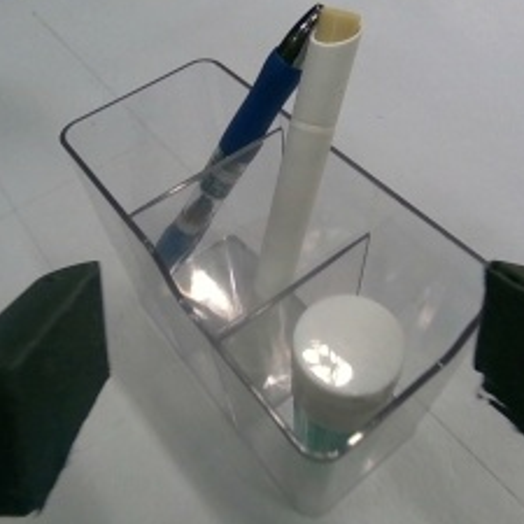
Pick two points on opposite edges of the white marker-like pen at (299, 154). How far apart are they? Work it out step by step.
True size ≈ 1.3 cm
Endpoints: (283, 150), (324, 161)
Apparent size = √((324 − 283)² + (161 − 150)²) = 42 px
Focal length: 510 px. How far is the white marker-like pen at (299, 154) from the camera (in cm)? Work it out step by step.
Distance = focal length × true size / apparent size = 510 × 1.3 / 42 = 15.8 cm
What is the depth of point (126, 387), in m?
0.219
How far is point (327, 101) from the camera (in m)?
0.139
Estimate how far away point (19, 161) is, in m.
0.305
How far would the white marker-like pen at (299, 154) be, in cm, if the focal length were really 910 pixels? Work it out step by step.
Distance = focal length × true size / apparent size = 910 × 1.3 / 42 = 28.2 cm
